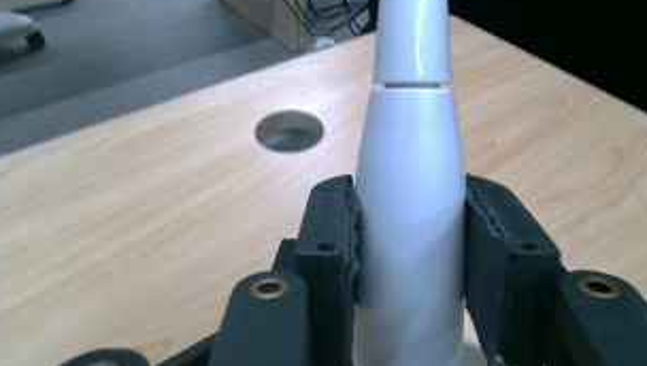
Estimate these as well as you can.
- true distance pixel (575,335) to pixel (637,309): 1 cm
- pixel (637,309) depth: 6 cm
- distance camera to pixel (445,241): 9 cm
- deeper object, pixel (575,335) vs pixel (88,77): Pixel (88,77)
